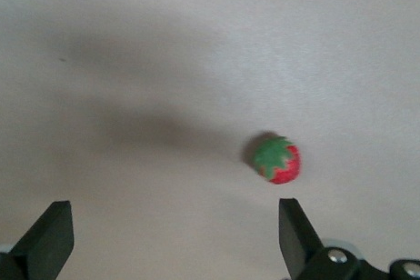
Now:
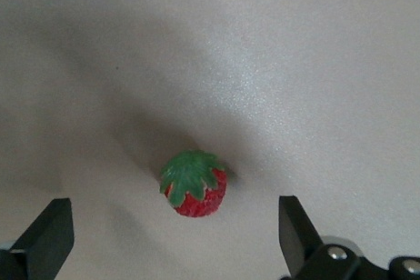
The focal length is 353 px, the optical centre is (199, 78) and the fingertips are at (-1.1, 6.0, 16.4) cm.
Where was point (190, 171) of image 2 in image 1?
[272, 153]
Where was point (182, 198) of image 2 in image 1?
[272, 172]
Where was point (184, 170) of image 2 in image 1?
[267, 154]
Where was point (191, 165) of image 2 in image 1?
[271, 149]
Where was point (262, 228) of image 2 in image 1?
[336, 177]
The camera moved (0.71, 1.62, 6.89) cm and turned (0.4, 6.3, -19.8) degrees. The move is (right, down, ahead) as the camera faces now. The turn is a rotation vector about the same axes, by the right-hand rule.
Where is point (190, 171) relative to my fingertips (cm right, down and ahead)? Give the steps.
Same point in image 1: (272, 153)
Lens distortion: small
With the camera's turn undone = (272, 153) rotated by (-0.4, -6.3, 19.8) degrees = (203, 168)
Shift in x = 203 - 190 = 13 px
Pixels from centre = 203 - 199 = 4 px
Depth = (focal length * move right - pixels from centre * move ahead) / shift = (353 * 0.71 - 4 * 6.89) / 13 = (250.63 - 27.56) / 13 = 223.07 / 13 = 17.2 cm
Right of the camera = (x - centre x) * depth / focal length = (190 - 199) * 17.2 / 353 = -0.4 cm
Down from the camera = (y - centre y) * depth / focal length = (171 - 78) * 17.2 / 353 = 4.5 cm
Offset = (right, down, depth) - fingertips = (-0.4, 4.5, 17.2) - (-1.1, 6.0, 16.4) = (0.7, -1.5, 0.8) cm
Is that point where the fingertips would close? maybe
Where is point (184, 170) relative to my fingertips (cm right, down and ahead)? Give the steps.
Same point in image 1: (267, 154)
Lens distortion: small
With the camera's turn undone = (267, 154) rotated by (-0.4, -6.3, 19.8) degrees = (199, 167)
Shift in x = 199 - 184 = 15 px
Pixels from centre = 199 - 199 = 0 px
Depth = (focal length * move right - pixels from centre * move ahead) / shift = (353 * 0.71 - 0 * 6.89) / 15 = (250.63 - 0) / 15 = 250.63 / 15 = 16.7 cm
Right of the camera = (x - centre x) * depth / focal length = (184 - 199) * 16.7 / 353 = -0.7 cm
Down from the camera = (y - centre y) * depth / focal length = (170 - 78) * 16.7 / 353 = 4.4 cm
Offset = (right, down, depth) - fingertips = (-0.7, 4.4, 16.7) - (-1.1, 6.0, 16.4) = (0.4, -1.6, 0.3) cm
Is that point where the fingertips would close? maybe
